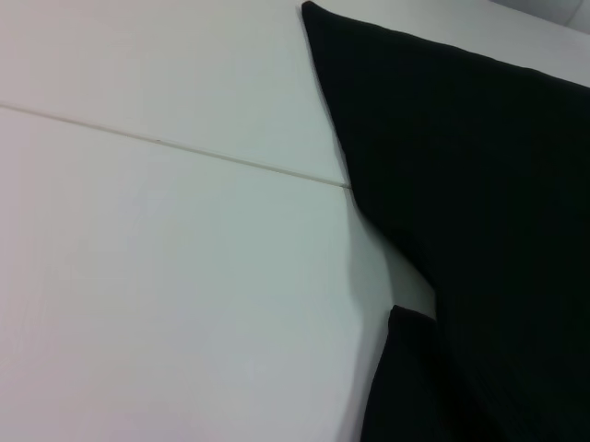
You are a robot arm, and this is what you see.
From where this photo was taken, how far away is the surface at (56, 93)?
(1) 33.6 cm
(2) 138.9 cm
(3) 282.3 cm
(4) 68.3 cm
1

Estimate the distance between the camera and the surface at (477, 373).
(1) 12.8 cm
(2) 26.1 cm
2

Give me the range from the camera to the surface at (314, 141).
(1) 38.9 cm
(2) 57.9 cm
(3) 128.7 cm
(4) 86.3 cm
1

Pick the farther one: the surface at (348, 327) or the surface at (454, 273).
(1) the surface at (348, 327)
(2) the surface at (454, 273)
2

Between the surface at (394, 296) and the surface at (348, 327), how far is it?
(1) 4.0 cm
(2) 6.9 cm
1

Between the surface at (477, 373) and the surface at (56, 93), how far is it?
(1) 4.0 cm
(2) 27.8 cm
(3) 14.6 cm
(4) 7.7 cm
2

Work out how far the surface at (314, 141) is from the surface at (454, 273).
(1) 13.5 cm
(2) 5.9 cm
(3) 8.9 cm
1

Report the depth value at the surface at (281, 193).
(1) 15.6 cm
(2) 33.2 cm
2

